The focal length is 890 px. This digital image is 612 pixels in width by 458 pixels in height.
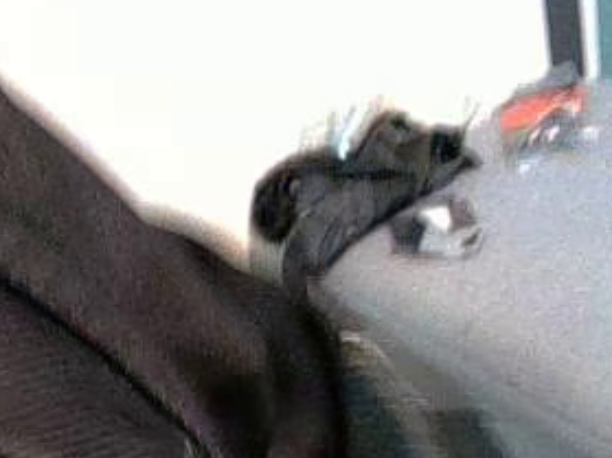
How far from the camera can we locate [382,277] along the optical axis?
0.99m

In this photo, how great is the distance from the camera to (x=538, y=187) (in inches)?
41.67

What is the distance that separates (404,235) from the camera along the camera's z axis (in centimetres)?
101.3

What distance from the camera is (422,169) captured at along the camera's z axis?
3.501ft

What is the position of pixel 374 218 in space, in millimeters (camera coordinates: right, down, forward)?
(74, -13, 1043)

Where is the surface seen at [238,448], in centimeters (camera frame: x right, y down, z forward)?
(-0.8, 2.4, 9.9)

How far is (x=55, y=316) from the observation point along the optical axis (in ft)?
0.31

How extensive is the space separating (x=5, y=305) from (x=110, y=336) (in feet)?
0.04

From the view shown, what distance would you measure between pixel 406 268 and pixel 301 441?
2.906 ft

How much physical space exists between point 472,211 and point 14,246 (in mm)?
970

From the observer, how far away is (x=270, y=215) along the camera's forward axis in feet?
3.73

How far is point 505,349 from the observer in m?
0.86

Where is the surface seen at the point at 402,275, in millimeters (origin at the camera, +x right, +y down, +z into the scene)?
(99, 48, 977)

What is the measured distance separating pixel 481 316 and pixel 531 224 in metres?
0.15

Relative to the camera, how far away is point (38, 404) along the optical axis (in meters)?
0.08

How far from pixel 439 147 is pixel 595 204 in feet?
0.63

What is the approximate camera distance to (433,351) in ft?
3.04
